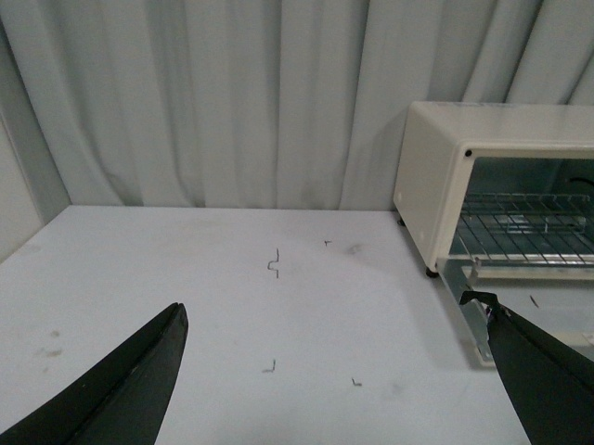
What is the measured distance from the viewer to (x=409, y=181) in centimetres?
55.2

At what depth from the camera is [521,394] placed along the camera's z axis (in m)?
0.087

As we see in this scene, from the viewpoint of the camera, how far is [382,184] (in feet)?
2.068

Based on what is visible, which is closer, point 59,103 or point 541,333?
point 541,333

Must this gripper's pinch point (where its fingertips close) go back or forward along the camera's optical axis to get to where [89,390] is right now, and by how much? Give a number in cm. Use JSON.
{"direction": "back", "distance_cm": 3.4}

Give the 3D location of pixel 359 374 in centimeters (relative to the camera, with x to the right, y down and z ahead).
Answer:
(6.6, 15.3, 38.5)

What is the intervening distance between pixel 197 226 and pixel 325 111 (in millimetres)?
279

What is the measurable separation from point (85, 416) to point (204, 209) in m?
0.621

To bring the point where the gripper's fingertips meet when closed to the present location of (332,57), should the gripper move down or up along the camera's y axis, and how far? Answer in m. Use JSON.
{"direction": "up", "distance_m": 0.263}

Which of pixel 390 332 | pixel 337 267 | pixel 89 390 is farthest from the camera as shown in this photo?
pixel 337 267

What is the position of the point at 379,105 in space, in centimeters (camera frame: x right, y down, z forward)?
(12.4, -18.5, 55.7)

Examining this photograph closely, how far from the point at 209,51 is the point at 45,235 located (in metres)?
0.388

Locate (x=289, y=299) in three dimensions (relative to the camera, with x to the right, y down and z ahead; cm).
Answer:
(-1.0, 9.3, 48.0)

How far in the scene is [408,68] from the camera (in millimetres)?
530

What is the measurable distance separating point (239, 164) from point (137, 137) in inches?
6.51

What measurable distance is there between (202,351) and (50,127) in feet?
1.459

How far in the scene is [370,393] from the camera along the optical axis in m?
0.366

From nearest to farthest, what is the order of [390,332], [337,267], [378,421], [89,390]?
[89,390] → [378,421] → [390,332] → [337,267]

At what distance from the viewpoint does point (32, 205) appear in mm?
583

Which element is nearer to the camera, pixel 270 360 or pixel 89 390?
pixel 89 390

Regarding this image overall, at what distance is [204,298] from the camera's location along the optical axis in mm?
478

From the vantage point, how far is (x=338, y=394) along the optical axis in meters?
0.365

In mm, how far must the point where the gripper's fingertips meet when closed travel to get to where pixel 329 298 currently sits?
391

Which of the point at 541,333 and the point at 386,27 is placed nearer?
the point at 541,333

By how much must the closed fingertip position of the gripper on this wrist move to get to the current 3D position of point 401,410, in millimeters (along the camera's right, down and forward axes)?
(91, 153, 250)

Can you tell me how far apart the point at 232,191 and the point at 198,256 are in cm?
14.2

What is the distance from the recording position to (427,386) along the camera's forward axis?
14.72 inches
